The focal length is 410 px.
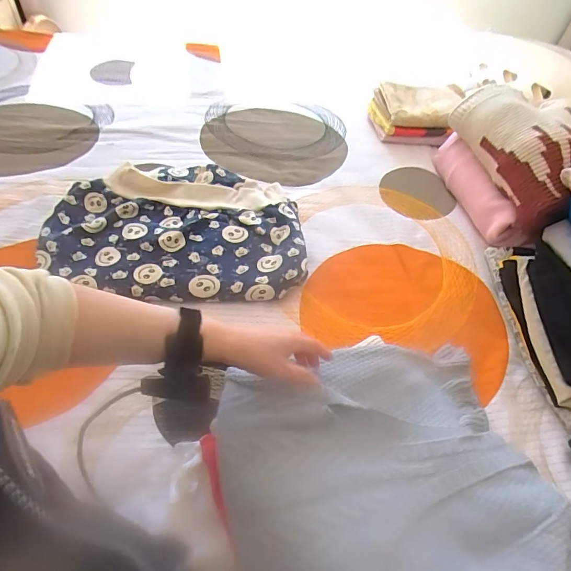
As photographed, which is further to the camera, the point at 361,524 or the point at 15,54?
the point at 15,54

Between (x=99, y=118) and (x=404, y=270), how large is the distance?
821 mm

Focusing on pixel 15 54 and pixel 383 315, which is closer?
pixel 383 315

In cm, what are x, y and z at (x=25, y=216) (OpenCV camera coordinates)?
(-47.4, -12.6, 74.4)

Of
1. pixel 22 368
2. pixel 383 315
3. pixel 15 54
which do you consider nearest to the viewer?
pixel 22 368

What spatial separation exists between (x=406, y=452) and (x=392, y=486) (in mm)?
45

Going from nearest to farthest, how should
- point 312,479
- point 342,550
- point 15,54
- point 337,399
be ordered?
1. point 342,550
2. point 312,479
3. point 337,399
4. point 15,54

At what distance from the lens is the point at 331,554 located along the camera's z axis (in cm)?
39.5

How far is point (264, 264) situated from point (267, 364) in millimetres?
274

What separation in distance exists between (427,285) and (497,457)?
320mm

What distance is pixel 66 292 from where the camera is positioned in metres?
0.363

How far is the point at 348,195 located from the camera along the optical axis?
873 millimetres

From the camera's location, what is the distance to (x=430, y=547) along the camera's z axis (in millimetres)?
408

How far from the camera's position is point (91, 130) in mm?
935

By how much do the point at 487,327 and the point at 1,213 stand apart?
890 millimetres

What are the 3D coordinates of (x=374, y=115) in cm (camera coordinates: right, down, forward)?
(22.5, -42.8, 102.8)

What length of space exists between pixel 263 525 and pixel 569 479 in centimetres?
41.5

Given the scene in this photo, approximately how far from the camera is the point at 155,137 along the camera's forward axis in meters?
0.944

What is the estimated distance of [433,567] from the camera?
0.395 m

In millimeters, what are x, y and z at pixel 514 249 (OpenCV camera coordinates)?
(426, -67, 759)

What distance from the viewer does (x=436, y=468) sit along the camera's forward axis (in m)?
0.466

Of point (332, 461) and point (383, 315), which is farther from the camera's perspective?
point (383, 315)

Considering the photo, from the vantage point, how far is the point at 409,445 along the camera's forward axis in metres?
0.483
